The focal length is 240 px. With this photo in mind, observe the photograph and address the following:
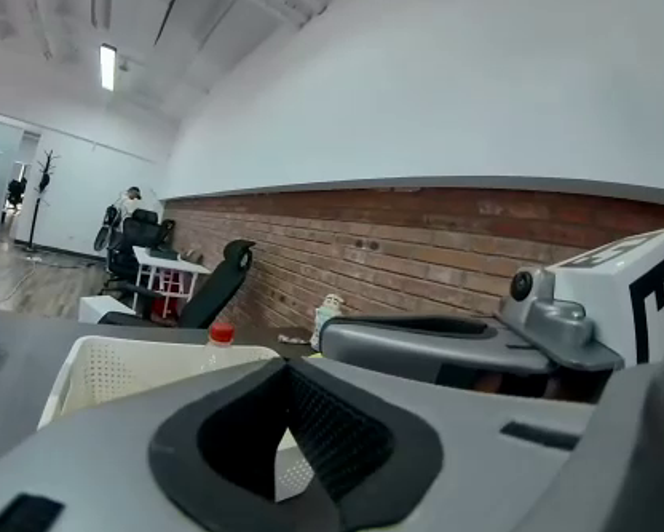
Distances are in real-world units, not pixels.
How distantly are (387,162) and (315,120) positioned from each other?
0.53 metres

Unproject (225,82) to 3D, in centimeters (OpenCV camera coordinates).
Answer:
(-120.6, -223.5, 223.6)

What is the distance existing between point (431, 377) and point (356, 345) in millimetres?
37

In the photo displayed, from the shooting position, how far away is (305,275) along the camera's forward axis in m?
1.20

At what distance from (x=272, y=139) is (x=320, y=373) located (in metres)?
1.52

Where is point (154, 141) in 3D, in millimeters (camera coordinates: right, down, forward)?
(-3342, -2380, 3435)

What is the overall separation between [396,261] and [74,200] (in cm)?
502.3

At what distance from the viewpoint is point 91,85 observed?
2.24 meters

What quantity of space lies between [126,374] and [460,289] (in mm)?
888

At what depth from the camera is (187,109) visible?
3.24m

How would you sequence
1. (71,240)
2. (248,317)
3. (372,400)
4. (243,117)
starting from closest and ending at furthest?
(372,400) < (248,317) < (243,117) < (71,240)

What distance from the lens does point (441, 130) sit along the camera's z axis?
0.70m

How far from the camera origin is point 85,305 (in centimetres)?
137.0

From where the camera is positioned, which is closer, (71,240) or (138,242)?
(138,242)

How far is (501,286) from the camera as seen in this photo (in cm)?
68.7

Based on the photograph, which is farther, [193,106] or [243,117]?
[193,106]

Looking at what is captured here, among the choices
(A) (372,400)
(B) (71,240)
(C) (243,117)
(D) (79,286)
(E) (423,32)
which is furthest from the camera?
(B) (71,240)

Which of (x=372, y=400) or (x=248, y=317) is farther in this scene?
(x=248, y=317)

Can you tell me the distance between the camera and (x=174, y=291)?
5.869ft

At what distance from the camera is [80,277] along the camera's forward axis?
221.8cm

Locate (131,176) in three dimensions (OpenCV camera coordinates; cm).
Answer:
(-365.0, -161.8, 329.0)

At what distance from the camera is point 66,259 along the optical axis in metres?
2.50

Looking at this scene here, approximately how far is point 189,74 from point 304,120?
2.81 meters
